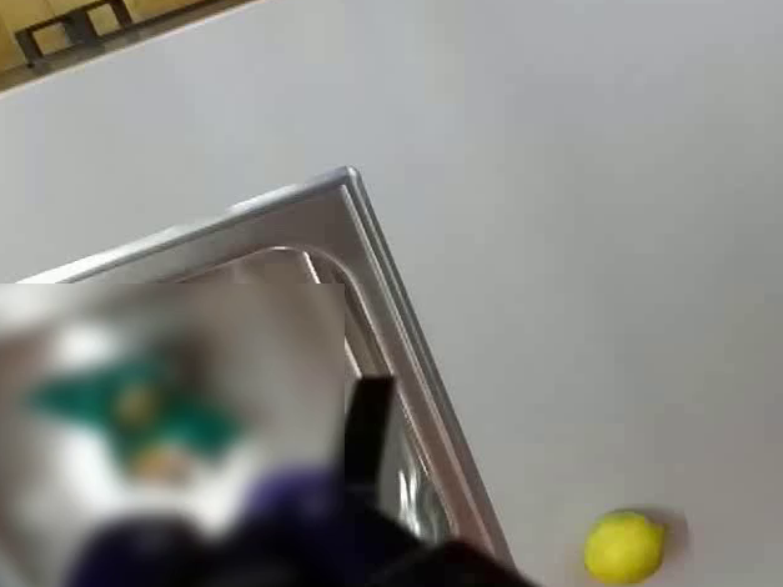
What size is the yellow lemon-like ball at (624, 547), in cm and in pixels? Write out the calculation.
Physical size ≈ 5.9 cm
Opposite edges: (586, 540), (663, 556)
Apparent size = √((663 − 586)² + (556 − 540)²) = 79 px
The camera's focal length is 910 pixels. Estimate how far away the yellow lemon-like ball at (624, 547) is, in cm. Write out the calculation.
Depth = focal length × physical size ÷ apparent size = 910 × 5.9 ÷ 79 = 68.0 cm
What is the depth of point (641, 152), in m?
0.60
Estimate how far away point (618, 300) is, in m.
0.65
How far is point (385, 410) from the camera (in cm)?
14.2
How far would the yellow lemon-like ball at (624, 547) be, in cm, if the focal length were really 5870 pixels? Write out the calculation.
Depth = focal length × physical size ÷ apparent size = 5870 × 5.9 ÷ 79 = 438.4 cm
